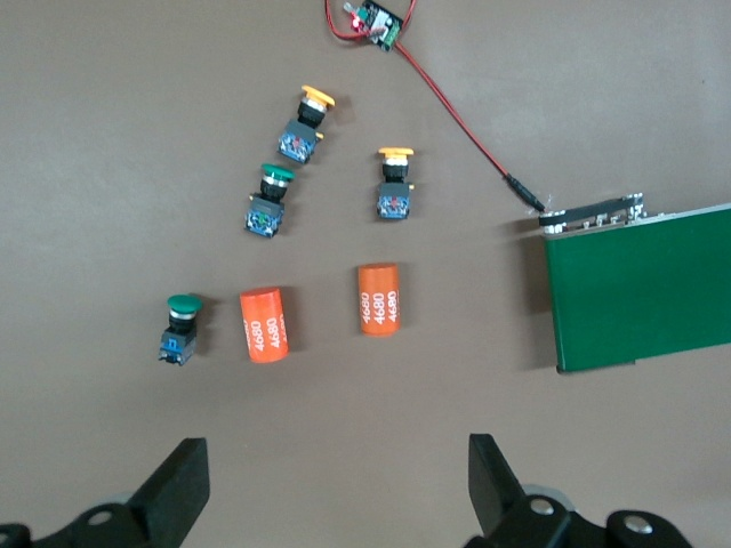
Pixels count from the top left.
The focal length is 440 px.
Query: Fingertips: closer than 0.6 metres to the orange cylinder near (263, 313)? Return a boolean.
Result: true
